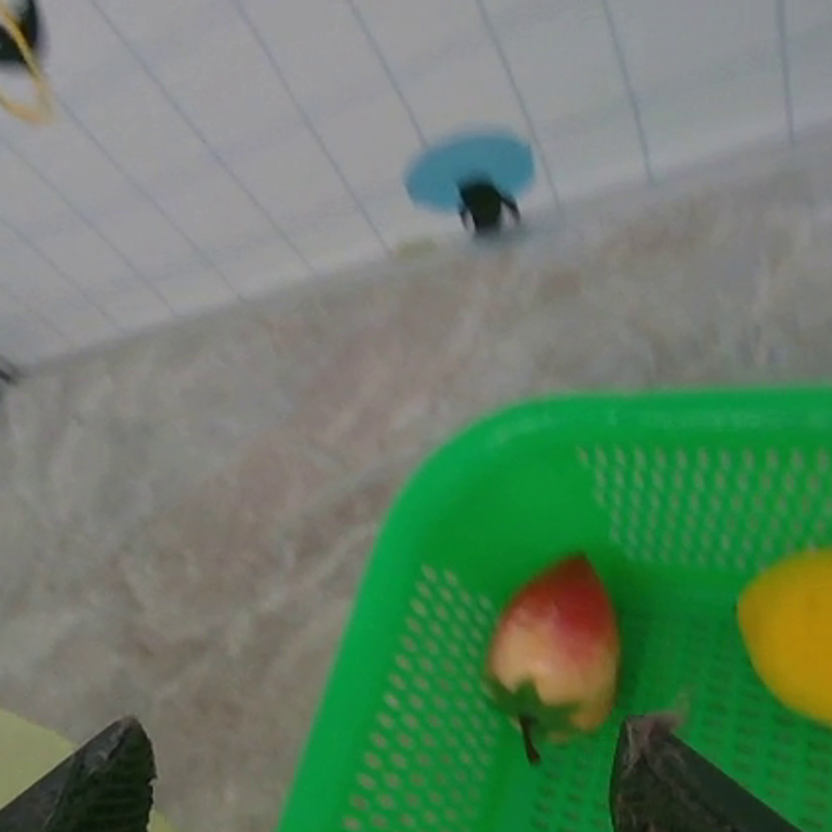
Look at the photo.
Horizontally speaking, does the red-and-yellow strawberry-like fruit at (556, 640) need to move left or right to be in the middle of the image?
left
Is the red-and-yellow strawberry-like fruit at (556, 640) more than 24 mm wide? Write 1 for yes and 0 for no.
1
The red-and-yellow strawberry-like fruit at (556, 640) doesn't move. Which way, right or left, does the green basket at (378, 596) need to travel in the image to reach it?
right
